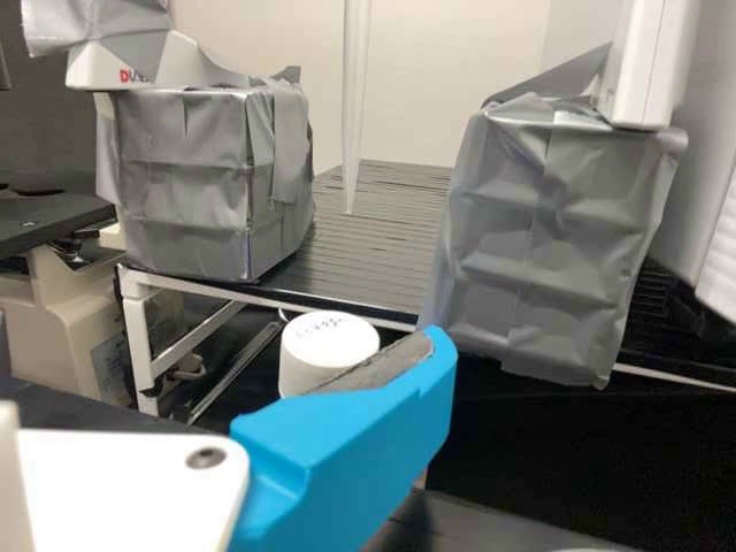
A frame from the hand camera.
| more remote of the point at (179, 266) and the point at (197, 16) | the point at (197, 16) |
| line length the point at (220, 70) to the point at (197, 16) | 0.629 m |
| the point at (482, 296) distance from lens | 0.245 m |
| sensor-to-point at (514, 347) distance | 0.250 m |
